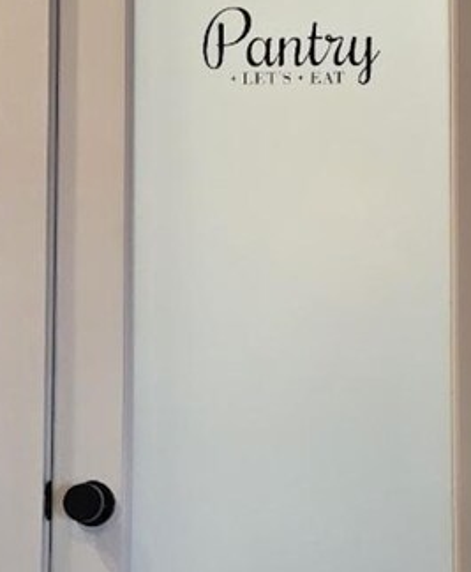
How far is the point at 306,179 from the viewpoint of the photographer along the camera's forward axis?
1685mm

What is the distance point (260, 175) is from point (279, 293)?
0.63 ft

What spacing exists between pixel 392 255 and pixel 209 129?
0.36m

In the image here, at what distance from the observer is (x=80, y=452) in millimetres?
1619

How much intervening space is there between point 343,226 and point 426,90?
256 mm

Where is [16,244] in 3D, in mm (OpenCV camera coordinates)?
(-338, -60, 1675)

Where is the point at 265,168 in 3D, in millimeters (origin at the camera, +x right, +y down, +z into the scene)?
(50, -183, 1697)

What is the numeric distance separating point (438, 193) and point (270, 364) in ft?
1.25

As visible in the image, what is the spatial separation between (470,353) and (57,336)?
2.12 feet

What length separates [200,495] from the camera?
1605mm

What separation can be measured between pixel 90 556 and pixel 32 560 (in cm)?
9

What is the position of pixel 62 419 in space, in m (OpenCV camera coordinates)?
(-0.27, 0.21, 1.63)

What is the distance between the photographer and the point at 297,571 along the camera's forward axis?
156 centimetres

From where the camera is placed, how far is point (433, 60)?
1703 mm

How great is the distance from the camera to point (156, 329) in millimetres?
1664

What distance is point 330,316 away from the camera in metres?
1.64

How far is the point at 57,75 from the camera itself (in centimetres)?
175

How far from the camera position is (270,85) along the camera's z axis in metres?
1.72
